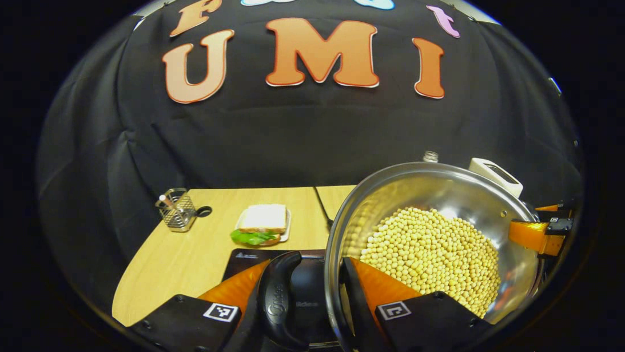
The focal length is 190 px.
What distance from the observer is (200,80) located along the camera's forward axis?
419 millimetres

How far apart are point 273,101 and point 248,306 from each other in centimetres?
53.9

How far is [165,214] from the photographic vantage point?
1.115ft

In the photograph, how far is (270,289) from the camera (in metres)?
0.08

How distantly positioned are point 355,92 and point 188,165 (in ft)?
2.14

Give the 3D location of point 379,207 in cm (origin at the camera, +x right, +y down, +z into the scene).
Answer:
(7.5, 4.0, 19.2)

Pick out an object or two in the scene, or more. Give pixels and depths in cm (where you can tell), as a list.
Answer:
- table [191, 257]: 29.3 cm
- dark glassy induction cooktop [305, 291]

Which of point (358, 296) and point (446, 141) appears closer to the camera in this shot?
point (358, 296)

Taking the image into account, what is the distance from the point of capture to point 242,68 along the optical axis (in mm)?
421

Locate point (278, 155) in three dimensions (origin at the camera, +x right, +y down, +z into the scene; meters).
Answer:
(-0.109, -0.076, 0.585)

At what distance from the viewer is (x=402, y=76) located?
44.5cm

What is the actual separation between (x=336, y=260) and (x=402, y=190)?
0.13m

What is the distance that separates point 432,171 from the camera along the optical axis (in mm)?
191

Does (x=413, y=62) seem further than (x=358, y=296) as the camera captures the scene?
Yes

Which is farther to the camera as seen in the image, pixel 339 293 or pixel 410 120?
pixel 410 120

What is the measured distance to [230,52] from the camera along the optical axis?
0.38 metres

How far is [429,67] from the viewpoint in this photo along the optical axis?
41.4cm

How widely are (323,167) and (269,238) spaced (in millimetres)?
350
